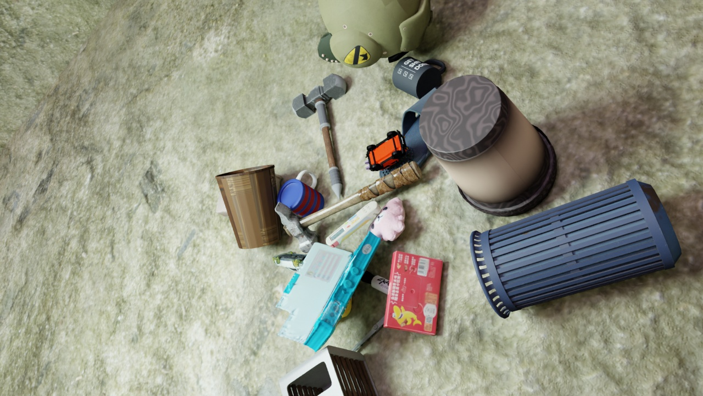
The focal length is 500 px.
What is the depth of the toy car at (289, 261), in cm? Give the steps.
Edges: (272, 257), (303, 262)
Physical size ~ 6.7 cm
Apparent size = sqrt((303 - 272)**2 + (262 - 257)**2) = 31 px
Distance from the camera = focal length * physical size / apparent size = 500 * 6.7 / 31 = 108.1 cm
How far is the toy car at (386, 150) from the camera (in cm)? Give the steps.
Edges: (367, 167), (405, 142)
Physical size ~ 9.0 cm
Apparent size = sqrt((405 - 367)**2 + (167 - 142)**2) = 45 px
Distance from the camera = focal length * physical size / apparent size = 500 * 9.0 / 45 = 100.0 cm
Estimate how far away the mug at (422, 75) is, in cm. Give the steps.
Edges: (393, 70), (445, 70)
Physical size ~ 11.0 cm
Apparent size = 445 - 393 = 52 px
Distance from the camera = focal length * physical size / apparent size = 500 * 11.0 / 52 = 105.8 cm
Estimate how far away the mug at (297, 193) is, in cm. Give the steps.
Edges: (278, 202), (315, 176)
Physical size ~ 10.1 cm
Apparent size = sqrt((315 - 278)**2 + (202 - 176)**2) = 45 px
Distance from the camera = focal length * physical size / apparent size = 500 * 10.1 / 45 = 112.2 cm
